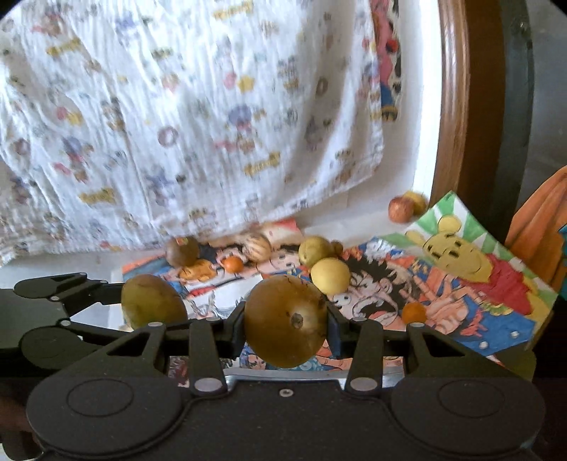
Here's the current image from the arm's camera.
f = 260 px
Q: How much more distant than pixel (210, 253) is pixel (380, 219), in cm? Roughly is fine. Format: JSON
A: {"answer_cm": 11}
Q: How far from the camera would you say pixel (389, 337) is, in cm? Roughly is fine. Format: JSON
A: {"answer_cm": 9}
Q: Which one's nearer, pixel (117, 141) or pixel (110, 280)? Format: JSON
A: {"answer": "pixel (117, 141)"}
